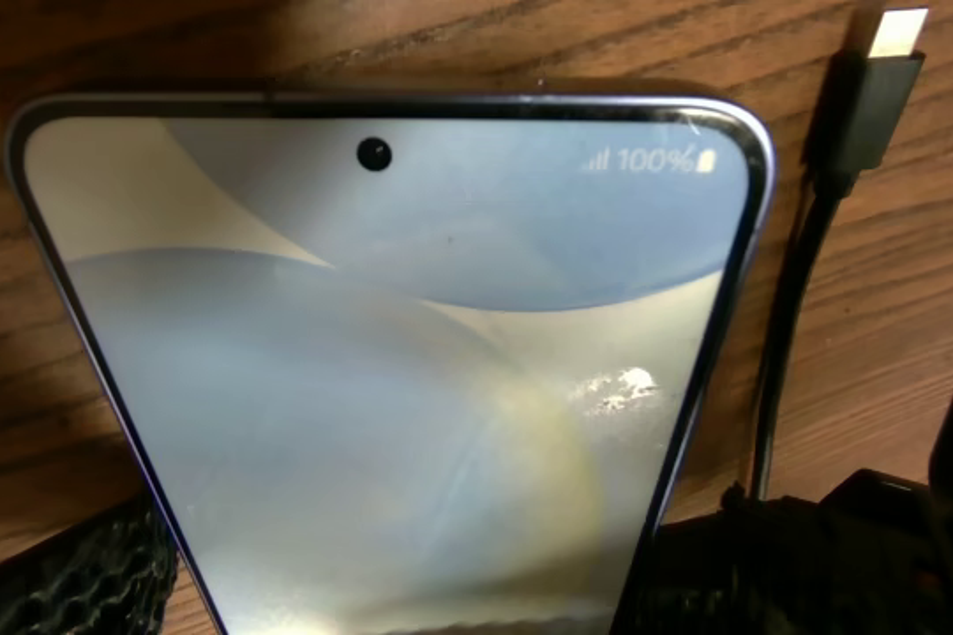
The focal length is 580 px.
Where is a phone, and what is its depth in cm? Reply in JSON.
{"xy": [399, 283], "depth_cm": 7.4}
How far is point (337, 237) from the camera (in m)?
0.070
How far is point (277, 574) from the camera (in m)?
0.100
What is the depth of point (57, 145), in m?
0.060
